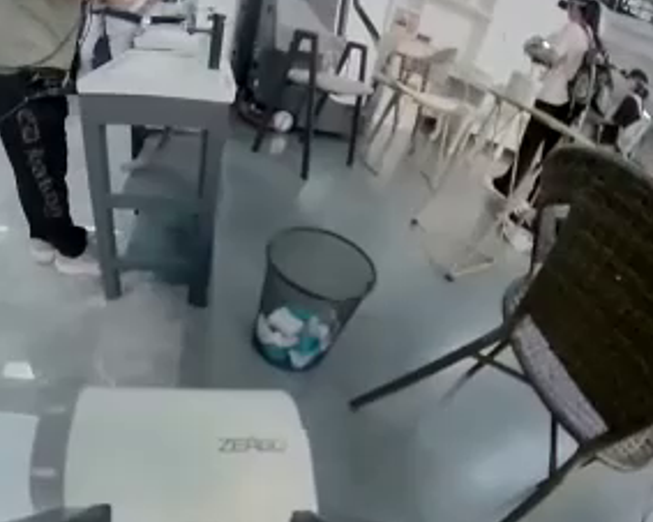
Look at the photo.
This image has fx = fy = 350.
Prompt: Looking at this photo, what's the depth of the spot at x=61, y=239?
Response: 103.4 centimeters.

Prompt: Checking: how far is the spot at x=31, y=61 from my camera right now?
Response: 66.8 centimeters.

Prompt: If I'm looking through this camera, how far away is the spot at x=164, y=303?
Response: 111.2 centimeters.

Prompt: Which sits closer to the camera, the spot at x=428, y=257 or the spot at x=98, y=188, in this frame?
Response: The spot at x=98, y=188.

Prompt: depth check: the spot at x=236, y=338 vs the spot at x=321, y=28, which is farther
Response: The spot at x=321, y=28.

Prompt: Give the 3D distance separating the spot at x=236, y=338 and the spot at x=61, y=239.
Response: 77.1 centimeters.

